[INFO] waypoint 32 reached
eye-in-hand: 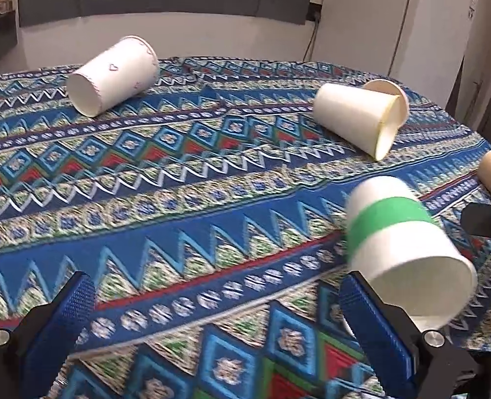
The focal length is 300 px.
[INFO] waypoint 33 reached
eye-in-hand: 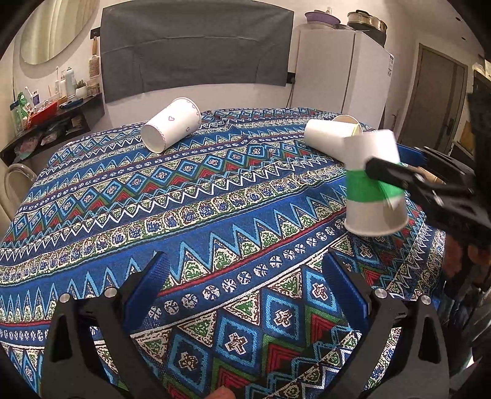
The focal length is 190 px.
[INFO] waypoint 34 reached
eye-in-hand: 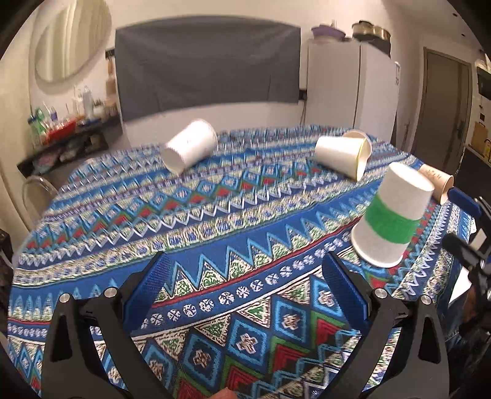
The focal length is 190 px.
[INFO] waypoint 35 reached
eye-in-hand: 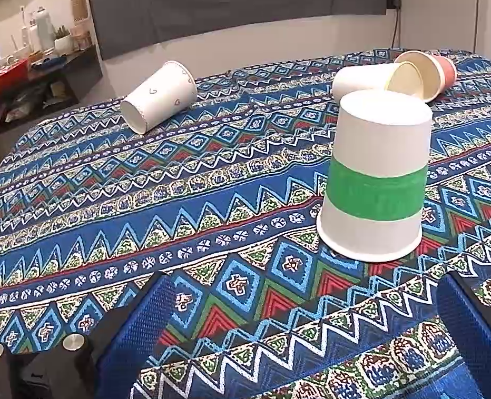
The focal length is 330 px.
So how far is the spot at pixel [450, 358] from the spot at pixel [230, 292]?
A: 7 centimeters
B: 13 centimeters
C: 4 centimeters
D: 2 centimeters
B
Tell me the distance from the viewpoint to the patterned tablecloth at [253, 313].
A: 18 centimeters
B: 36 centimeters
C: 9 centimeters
A
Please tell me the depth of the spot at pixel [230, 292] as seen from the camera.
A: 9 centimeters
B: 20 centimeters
B
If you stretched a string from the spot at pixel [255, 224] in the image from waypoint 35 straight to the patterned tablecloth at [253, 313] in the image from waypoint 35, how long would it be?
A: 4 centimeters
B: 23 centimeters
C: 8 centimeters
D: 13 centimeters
C
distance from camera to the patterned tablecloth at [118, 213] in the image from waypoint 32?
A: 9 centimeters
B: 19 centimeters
B
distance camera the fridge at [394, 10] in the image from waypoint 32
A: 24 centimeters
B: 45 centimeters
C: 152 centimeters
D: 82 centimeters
D
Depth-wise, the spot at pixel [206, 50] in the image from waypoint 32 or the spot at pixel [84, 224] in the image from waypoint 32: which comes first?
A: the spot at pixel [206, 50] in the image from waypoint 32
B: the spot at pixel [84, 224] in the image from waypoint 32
B
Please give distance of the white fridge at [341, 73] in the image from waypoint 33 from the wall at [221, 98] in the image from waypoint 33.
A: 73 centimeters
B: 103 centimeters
A
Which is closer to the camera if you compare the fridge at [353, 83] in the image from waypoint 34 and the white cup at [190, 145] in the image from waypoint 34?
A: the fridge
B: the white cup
B
